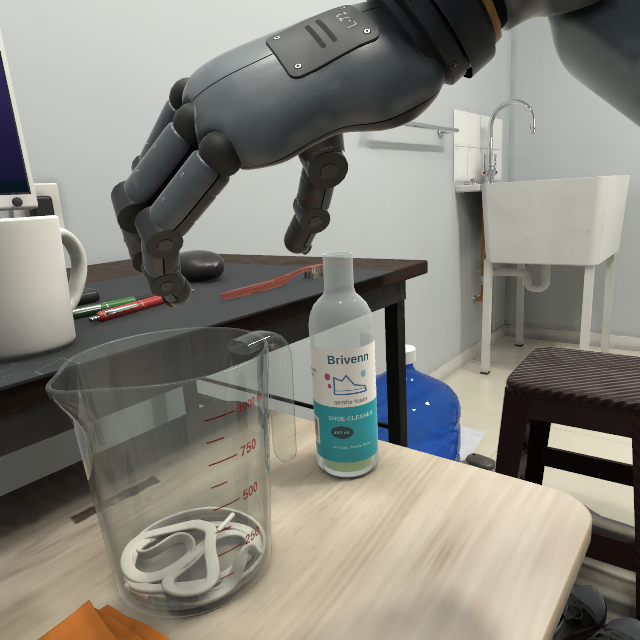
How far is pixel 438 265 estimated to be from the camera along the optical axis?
2.225 meters

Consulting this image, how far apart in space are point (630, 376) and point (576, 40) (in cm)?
100.3

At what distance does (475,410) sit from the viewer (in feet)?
6.630

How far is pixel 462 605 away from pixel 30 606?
0.846 ft

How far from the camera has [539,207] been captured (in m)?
2.084

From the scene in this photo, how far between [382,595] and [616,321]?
275.6 cm

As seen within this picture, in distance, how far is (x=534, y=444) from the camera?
4.460 ft

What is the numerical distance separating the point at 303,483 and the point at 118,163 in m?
0.842

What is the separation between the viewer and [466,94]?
227.9cm

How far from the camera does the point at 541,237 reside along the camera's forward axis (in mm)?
2111

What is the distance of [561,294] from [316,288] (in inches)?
100.47

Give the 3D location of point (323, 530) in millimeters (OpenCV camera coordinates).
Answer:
(2, 150, 368)

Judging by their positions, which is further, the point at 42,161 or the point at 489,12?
the point at 42,161

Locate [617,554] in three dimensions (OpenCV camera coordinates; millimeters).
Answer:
(567, 447, 984)

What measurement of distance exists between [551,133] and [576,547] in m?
2.729

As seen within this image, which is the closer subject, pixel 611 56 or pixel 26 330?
pixel 611 56

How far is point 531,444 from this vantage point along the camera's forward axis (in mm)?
1358

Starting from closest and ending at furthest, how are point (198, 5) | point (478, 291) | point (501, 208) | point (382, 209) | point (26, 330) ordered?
1. point (26, 330)
2. point (198, 5)
3. point (382, 209)
4. point (501, 208)
5. point (478, 291)

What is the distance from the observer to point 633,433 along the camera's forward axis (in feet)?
3.071

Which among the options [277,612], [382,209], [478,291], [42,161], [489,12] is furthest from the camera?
[478,291]

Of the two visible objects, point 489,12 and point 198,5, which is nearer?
point 489,12

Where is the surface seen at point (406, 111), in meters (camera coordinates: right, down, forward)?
(0.035, -0.085, 0.211)

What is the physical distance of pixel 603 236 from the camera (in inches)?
79.74
